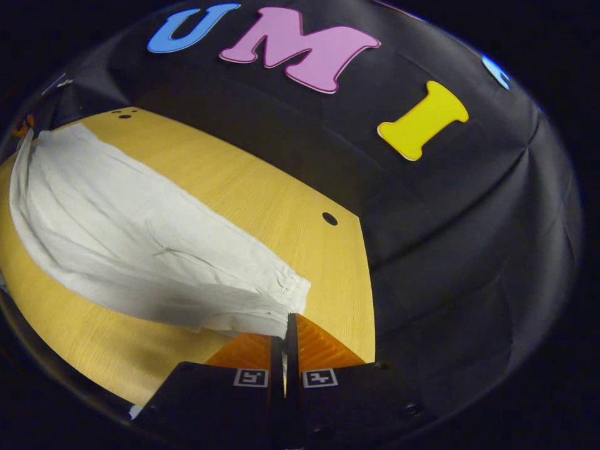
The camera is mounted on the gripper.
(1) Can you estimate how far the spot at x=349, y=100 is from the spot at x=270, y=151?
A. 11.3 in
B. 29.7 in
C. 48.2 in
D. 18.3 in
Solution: A
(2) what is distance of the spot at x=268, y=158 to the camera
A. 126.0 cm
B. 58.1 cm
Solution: B
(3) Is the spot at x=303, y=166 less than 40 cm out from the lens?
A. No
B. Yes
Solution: A
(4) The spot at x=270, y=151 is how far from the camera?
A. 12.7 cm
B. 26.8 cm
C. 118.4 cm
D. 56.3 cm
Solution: D
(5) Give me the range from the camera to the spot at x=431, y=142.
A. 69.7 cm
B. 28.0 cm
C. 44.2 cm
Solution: C
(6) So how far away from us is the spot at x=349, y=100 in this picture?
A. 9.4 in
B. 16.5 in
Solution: B
